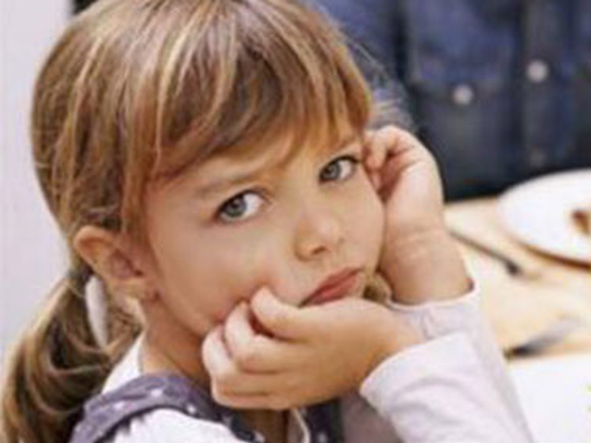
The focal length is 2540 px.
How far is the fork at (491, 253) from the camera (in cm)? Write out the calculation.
Endpoints: (448, 228), (537, 278)
Physical span ≈ 8.6 cm
Span in pixels = √((537 − 448)² + (278 − 228)²) = 102 px
Depth = focal length × physical span / span in pixels = 2540 × 8.6 / 102 = 214.2 cm
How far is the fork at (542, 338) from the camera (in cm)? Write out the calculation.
Endpoints: (509, 358), (578, 319)
Physical span ≈ 6.2 cm
Span in pixels = √((578 − 509)² + (358 − 319)²) = 79 px
Depth = focal length × physical span / span in pixels = 2540 × 6.2 / 79 = 199.3 cm
